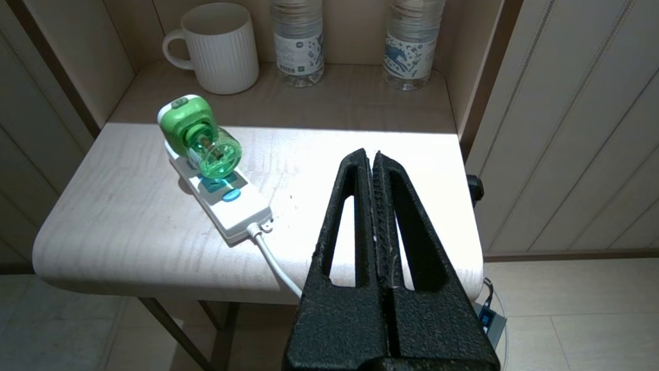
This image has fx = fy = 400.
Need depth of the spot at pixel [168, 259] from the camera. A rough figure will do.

Approximately 429 millimetres.

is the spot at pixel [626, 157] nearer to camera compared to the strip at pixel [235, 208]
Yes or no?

No.

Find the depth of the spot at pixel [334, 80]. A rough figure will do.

Approximately 597 millimetres.

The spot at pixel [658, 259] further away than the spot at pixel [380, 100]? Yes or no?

Yes.

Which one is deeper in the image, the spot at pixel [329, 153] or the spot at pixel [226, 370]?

The spot at pixel [226, 370].

